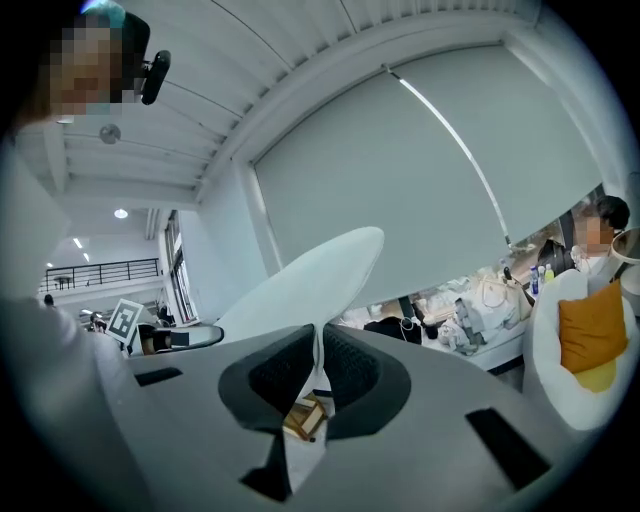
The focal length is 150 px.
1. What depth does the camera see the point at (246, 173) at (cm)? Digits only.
141.0
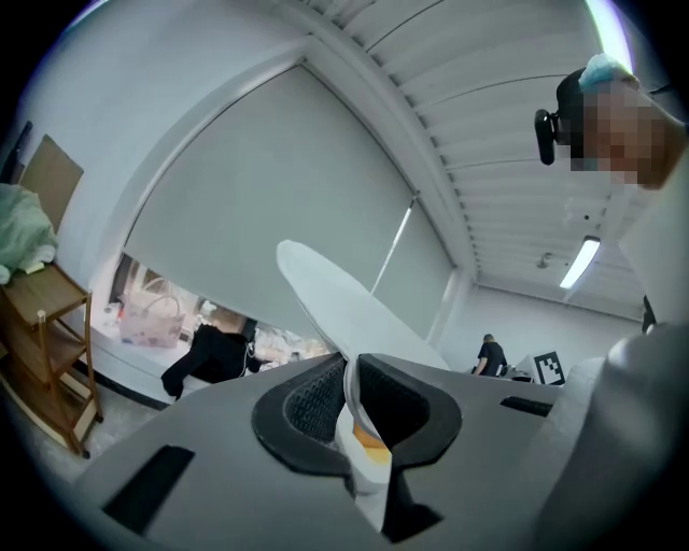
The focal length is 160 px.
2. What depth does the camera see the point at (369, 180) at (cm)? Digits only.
124.2
